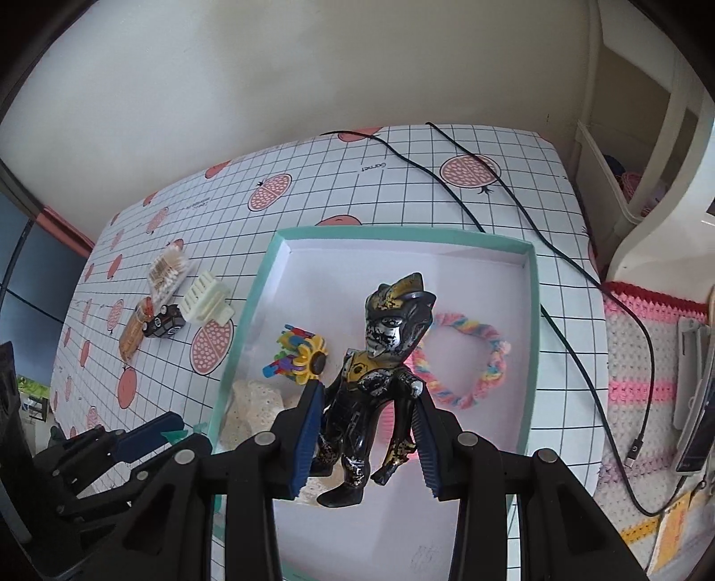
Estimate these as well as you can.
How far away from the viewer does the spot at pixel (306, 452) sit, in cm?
approximately 7.5 cm

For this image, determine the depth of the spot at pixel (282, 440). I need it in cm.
approximately 7.2 cm

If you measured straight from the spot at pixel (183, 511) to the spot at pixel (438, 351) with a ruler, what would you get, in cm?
approximately 20.4 cm

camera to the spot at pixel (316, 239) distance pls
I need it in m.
approximately 0.277 m

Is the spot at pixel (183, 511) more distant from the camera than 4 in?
no

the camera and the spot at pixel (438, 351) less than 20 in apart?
yes

